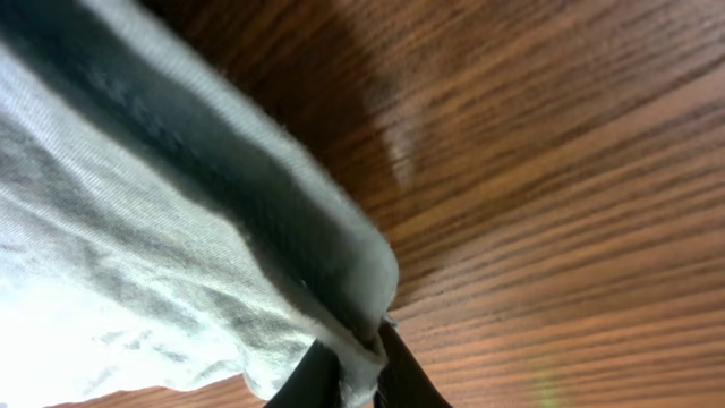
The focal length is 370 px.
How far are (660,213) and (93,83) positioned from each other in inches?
3.94

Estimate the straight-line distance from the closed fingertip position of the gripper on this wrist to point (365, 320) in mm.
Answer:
18

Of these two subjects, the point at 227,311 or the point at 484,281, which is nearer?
the point at 484,281

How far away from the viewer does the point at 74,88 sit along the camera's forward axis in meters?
0.063

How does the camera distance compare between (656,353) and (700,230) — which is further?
(656,353)

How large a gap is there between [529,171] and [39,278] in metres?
0.143

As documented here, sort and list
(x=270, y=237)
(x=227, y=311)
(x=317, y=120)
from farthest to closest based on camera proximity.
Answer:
(x=227, y=311)
(x=270, y=237)
(x=317, y=120)

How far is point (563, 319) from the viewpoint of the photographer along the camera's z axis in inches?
3.54

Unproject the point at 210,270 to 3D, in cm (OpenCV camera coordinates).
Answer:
(-3.7, 1.7, 9.2)

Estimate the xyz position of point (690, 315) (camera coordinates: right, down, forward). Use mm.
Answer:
(74, 25, 81)

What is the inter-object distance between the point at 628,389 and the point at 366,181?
0.110 m

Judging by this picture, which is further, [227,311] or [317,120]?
[227,311]

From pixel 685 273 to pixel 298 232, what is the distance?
7.8 centimetres

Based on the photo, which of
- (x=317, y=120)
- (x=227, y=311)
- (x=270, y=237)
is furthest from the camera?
(x=227, y=311)

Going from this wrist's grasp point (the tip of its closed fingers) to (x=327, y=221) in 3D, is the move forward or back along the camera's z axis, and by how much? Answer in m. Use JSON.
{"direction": "back", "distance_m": 0.022}

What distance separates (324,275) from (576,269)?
0.053 metres

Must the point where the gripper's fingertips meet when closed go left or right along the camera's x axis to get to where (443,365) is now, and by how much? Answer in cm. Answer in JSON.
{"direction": "right", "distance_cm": 2.7}

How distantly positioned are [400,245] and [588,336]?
58 mm

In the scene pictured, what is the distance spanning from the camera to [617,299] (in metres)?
0.081

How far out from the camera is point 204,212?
7.6 centimetres

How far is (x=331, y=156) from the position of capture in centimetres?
6.5

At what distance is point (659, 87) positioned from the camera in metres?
0.049

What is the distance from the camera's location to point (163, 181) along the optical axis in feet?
0.238

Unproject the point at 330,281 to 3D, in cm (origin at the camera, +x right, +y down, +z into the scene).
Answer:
(-0.6, 1.7, 8.0)

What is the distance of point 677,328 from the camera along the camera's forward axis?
0.086 m

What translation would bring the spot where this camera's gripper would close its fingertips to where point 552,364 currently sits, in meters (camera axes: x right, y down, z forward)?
(0.057, 0.012, 0.012)

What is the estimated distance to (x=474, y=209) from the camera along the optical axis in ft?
0.226
